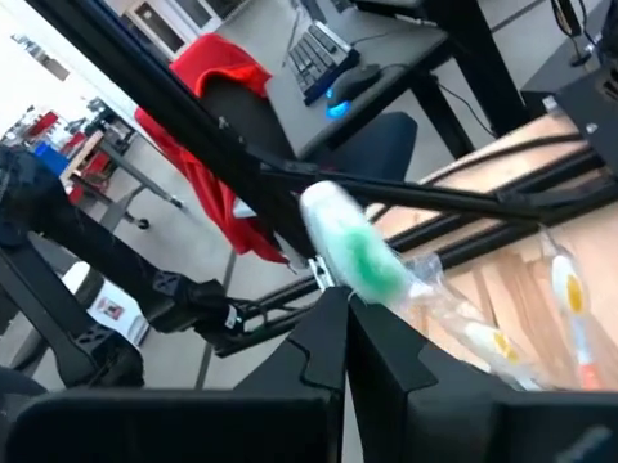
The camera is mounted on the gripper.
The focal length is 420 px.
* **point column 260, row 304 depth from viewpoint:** 0.660 metres
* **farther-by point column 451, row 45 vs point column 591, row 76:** 0.261 metres
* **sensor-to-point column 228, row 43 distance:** 1.419 metres
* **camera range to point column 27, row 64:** 4.626 metres
